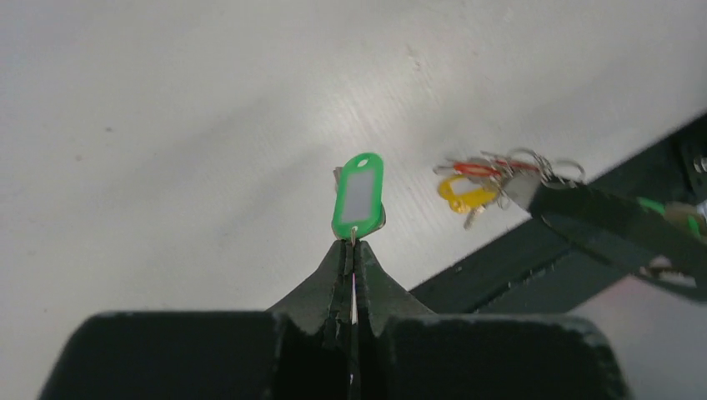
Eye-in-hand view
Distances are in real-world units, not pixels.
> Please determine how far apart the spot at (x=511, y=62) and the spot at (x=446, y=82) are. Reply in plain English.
I'd say 6.6 centimeters.
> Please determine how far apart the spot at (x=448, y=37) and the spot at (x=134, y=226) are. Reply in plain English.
I'd say 33.1 centimeters.
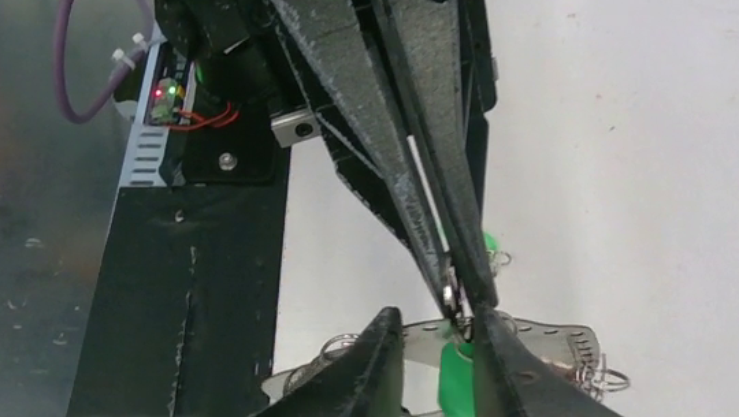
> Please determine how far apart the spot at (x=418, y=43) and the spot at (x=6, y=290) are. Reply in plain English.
I'd say 40.3 centimeters.
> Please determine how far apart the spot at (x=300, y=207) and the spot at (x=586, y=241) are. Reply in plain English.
I'd say 22.3 centimeters.
